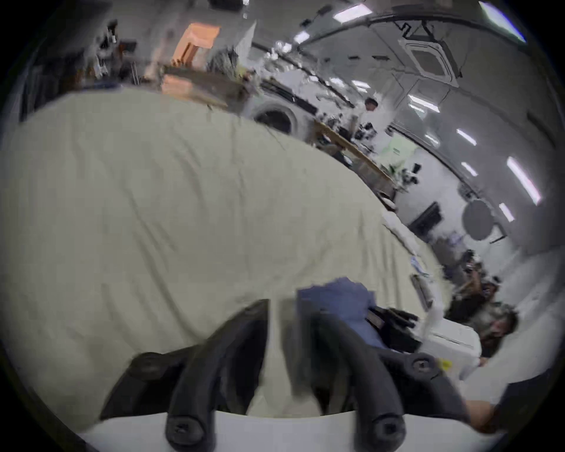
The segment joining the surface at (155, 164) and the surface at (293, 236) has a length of 28 centimetres.
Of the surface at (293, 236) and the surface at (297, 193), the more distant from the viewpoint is the surface at (297, 193).
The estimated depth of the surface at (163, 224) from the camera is 17 centimetres.
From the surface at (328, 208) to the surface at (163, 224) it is 40 centimetres.
